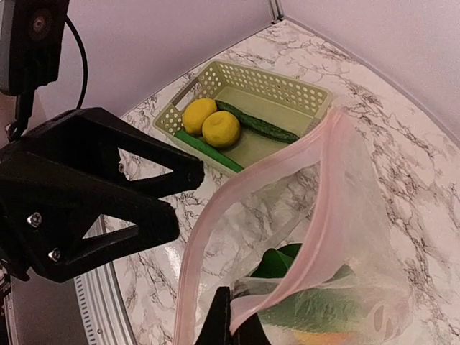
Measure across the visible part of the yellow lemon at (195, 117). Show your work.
Actual size ≈ 8.3 cm
Opposite edges: (186, 131), (208, 99)
Size in the image = sqrt((208 - 186)^2 + (131 - 99)^2) = 39 px
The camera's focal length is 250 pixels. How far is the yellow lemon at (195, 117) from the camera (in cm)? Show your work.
Distance from the camera = focal length * actual size / size in the image = 250 * 8.3 / 39 = 53.2 cm
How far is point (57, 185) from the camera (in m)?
0.078
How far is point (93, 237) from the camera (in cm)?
10.3
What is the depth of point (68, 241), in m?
0.101
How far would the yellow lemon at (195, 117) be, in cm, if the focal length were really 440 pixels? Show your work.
Distance from the camera = focal length * actual size / size in the image = 440 * 8.3 / 39 = 93.6 cm
